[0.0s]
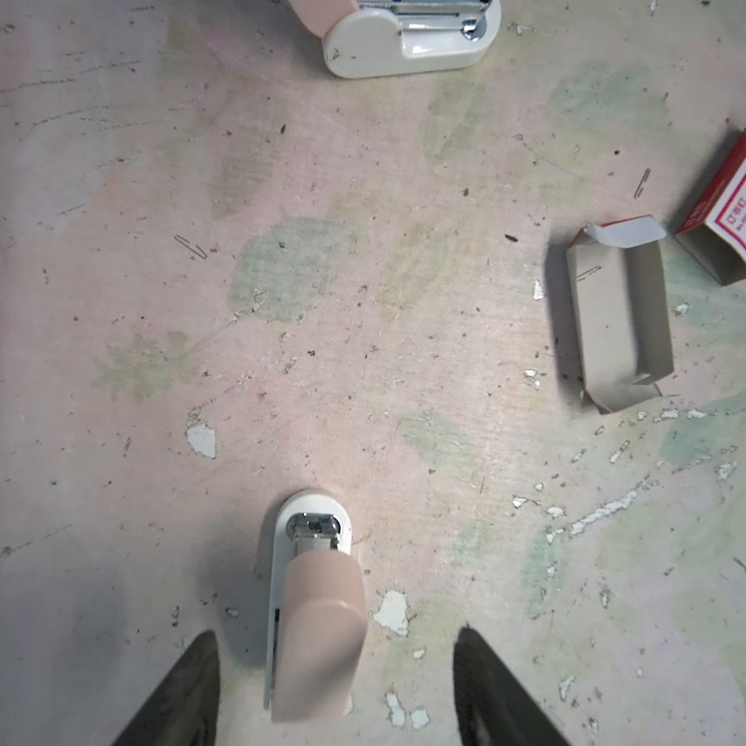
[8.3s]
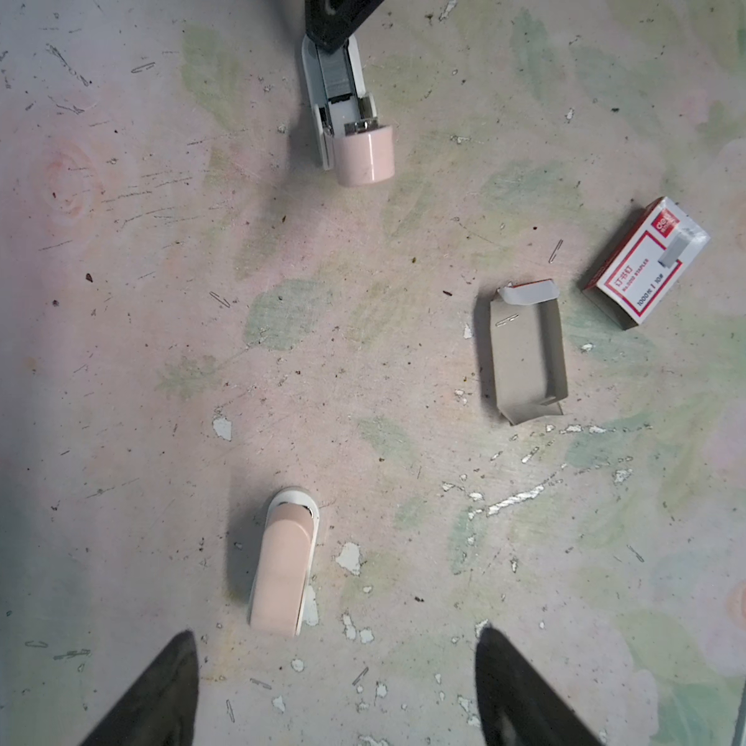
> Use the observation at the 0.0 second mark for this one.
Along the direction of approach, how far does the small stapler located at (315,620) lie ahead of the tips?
17 mm
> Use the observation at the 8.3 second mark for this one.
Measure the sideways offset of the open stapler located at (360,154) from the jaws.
right 14 mm
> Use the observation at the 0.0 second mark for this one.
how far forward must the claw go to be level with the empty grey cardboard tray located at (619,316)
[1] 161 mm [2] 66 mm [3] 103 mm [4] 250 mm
3
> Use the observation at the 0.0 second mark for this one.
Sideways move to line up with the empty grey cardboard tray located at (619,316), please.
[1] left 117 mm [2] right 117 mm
2
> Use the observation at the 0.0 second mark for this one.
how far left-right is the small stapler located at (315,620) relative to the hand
left 4 mm
